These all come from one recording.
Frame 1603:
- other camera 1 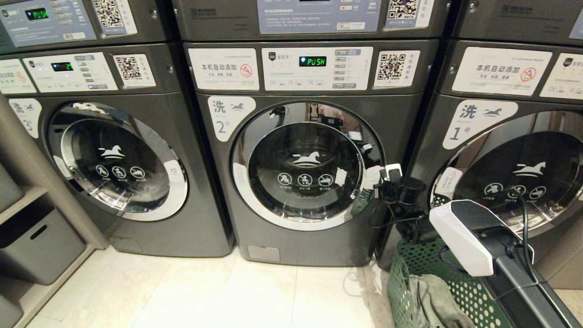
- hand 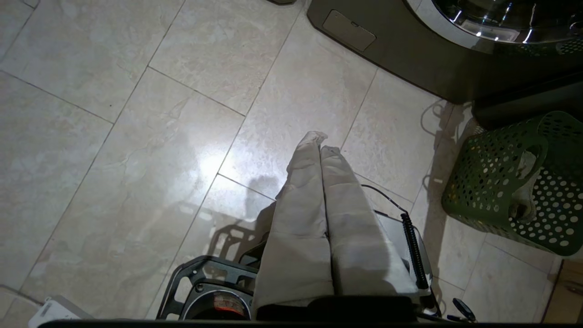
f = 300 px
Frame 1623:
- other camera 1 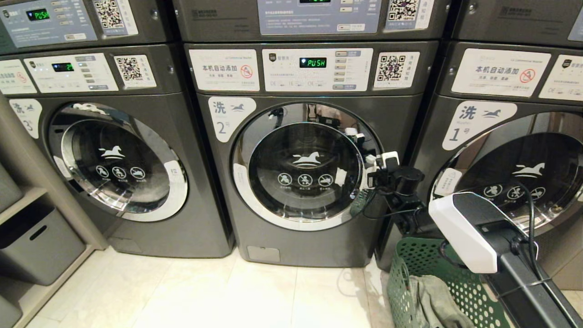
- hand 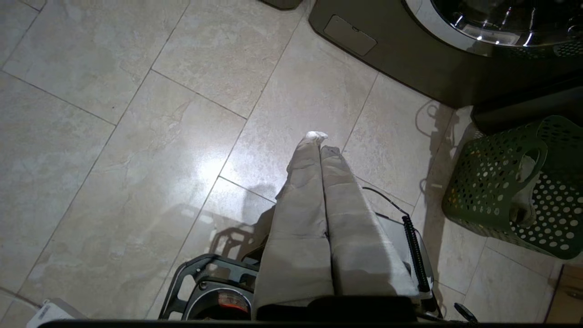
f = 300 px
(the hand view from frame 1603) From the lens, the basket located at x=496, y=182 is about 89 centimeters away.
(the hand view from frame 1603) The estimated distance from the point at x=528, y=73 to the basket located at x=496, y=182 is 32 centimeters.
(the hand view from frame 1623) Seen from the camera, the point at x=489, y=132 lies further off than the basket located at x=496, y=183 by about 25 centimeters.
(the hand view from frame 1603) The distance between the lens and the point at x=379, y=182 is 107 centimeters.
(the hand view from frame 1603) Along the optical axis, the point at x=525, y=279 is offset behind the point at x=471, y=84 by 21 centimeters.
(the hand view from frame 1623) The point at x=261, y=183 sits 100 centimeters from the camera.
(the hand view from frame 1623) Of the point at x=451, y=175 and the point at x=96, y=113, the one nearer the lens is the point at x=96, y=113.
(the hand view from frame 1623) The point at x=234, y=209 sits 98 centimeters from the camera.
